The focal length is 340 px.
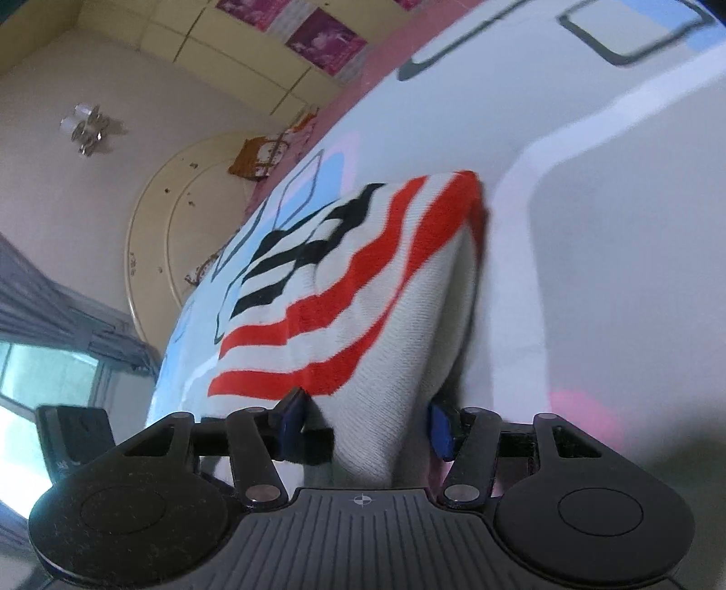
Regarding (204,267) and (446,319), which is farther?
(204,267)

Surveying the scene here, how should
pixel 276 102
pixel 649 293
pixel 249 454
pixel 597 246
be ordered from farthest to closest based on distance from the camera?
pixel 276 102 > pixel 597 246 > pixel 649 293 > pixel 249 454

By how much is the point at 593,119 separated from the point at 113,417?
1.618 m

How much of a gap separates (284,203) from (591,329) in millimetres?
472

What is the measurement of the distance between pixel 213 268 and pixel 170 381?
0.961 ft

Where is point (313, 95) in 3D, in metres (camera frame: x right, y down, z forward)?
(-0.391, -1.729, 2.217)

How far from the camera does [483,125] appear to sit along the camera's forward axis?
20.1 centimetres

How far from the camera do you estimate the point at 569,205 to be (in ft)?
0.439

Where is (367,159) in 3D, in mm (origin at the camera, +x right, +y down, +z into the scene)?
(4, -162, 322)

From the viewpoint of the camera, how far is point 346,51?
1.894 metres

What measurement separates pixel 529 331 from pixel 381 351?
0.213 feet

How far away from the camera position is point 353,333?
0.142m

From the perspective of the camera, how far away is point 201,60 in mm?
1832

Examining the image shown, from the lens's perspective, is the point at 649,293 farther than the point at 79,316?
No

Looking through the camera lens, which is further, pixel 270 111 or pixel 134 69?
pixel 270 111

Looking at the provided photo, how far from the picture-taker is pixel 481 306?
5.50 inches

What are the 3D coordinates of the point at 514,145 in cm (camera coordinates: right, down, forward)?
(9.2, -10.4, 17.3)

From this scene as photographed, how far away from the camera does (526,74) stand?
18.1cm

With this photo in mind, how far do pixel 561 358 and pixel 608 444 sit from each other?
0.040 meters

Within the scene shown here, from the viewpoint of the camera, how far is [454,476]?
6.7 cm

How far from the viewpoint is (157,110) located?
164.8 cm

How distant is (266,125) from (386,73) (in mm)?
1528

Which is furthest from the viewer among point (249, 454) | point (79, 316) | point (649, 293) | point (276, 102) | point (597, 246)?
point (276, 102)
